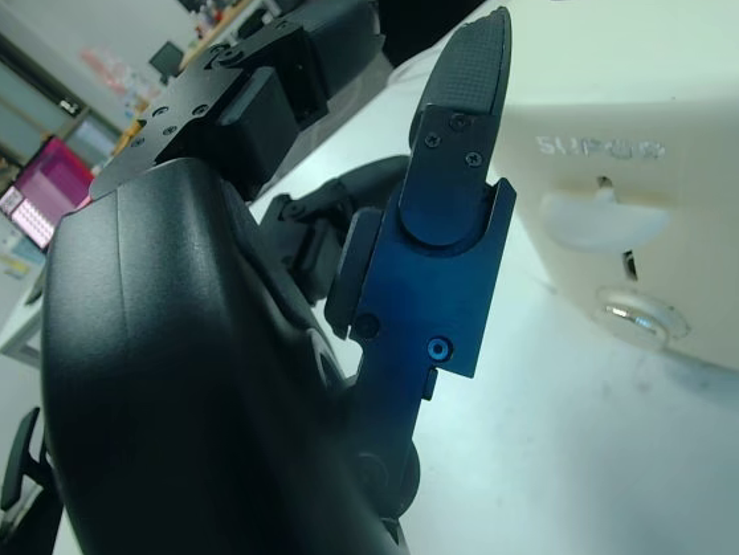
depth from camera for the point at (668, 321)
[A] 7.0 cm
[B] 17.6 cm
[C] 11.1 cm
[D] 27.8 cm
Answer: [C]
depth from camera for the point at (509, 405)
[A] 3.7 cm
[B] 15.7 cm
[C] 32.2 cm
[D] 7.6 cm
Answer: [B]
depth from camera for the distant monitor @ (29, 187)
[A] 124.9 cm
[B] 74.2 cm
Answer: [A]
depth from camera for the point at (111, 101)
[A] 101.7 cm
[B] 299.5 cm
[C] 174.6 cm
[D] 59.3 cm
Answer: [B]
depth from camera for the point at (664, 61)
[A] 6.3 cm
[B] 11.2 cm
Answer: [A]
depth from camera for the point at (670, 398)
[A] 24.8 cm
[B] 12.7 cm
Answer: [B]
